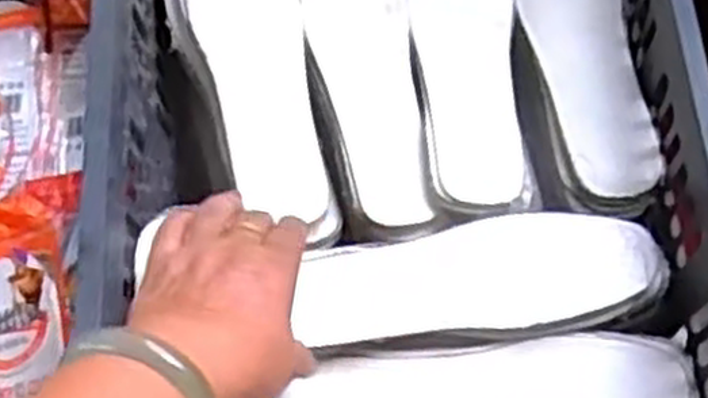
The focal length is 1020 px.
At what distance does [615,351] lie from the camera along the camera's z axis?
1.907 feet

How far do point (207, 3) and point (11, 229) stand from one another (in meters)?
0.245

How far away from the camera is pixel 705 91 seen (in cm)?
56.3

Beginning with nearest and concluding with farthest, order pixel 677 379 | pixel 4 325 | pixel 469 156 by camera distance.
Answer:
pixel 677 379, pixel 469 156, pixel 4 325

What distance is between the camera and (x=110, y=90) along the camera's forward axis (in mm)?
579

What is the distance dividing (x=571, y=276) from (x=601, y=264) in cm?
1.9

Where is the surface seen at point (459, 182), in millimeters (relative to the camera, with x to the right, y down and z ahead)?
(65, -10, 623)

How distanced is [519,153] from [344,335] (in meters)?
0.160

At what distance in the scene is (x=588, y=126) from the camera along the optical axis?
634 millimetres

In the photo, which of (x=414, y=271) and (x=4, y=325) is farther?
(x=4, y=325)

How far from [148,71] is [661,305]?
357 millimetres

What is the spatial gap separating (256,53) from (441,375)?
0.236m

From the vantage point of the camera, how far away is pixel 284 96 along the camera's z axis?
655 millimetres

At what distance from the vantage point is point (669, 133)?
0.603 meters

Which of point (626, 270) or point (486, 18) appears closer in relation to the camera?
point (626, 270)

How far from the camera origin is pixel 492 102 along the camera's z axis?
2.136ft

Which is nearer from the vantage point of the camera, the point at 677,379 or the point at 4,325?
the point at 677,379

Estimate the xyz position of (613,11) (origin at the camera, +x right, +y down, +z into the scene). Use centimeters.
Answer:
(17.1, -12.3, 66.1)

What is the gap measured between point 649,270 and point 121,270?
0.970 ft

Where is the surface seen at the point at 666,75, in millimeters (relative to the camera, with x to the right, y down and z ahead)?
(188, -75, 604)

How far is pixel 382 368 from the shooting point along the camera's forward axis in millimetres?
590

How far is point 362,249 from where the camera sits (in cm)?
59.9

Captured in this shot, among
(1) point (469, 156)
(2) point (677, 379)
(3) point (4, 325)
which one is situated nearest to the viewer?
(2) point (677, 379)
